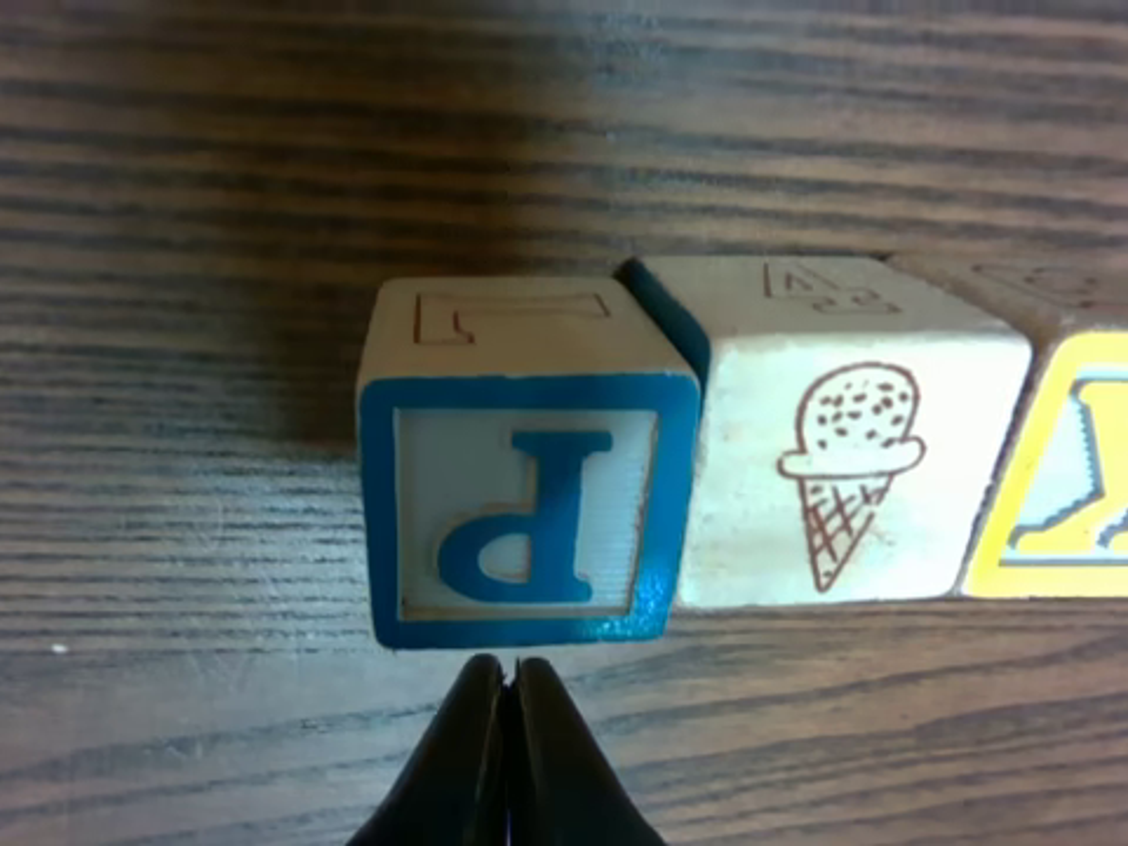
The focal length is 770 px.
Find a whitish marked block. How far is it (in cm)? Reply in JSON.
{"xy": [858, 372], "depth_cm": 6.7}
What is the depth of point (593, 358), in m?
0.067
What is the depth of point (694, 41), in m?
0.082
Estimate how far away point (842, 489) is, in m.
0.072
